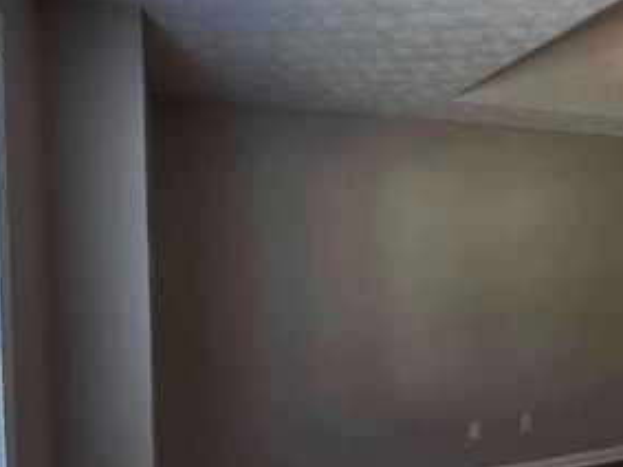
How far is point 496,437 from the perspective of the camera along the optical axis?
3679mm

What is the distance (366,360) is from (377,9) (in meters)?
2.14

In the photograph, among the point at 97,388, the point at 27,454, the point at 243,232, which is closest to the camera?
the point at 27,454

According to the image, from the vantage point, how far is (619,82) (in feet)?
11.0

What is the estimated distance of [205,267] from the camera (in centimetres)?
340

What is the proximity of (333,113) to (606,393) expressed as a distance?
2.82 metres

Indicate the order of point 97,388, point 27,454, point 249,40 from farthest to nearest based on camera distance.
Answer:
point 249,40 > point 97,388 > point 27,454

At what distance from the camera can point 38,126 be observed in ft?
6.70

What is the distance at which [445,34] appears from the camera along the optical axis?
235 centimetres

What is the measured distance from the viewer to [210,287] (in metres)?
3.40

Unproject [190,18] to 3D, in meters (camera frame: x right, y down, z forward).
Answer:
(-0.42, -0.80, 2.34)

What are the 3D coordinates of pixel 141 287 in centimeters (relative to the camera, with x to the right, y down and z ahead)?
(-57, 20, 214)

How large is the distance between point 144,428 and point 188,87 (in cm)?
182

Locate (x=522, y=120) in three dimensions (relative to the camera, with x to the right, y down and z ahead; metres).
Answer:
(1.44, -0.75, 3.69)

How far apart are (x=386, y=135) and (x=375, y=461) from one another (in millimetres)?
2078

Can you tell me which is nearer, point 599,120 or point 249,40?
point 249,40

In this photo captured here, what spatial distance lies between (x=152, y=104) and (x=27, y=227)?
1.68 meters

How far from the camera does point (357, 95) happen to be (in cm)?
326

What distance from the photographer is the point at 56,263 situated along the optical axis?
2.10 m

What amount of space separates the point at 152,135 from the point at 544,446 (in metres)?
3.25

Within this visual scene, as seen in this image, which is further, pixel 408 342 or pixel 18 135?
pixel 408 342

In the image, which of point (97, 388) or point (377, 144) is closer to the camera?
point (97, 388)

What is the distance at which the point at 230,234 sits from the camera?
3439 millimetres
